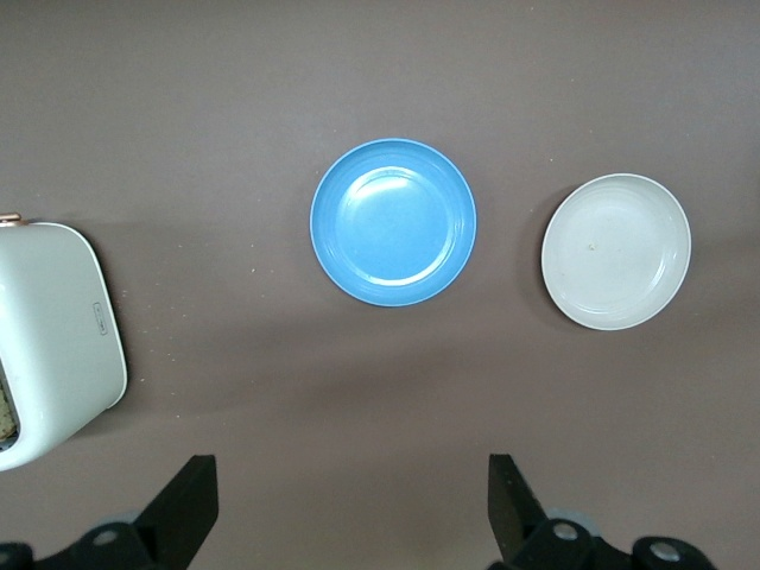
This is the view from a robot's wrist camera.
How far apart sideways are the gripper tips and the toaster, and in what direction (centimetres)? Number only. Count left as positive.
+30.3
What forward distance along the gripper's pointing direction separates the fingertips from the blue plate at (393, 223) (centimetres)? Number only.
40.9
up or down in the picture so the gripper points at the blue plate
up
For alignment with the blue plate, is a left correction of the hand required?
Nope
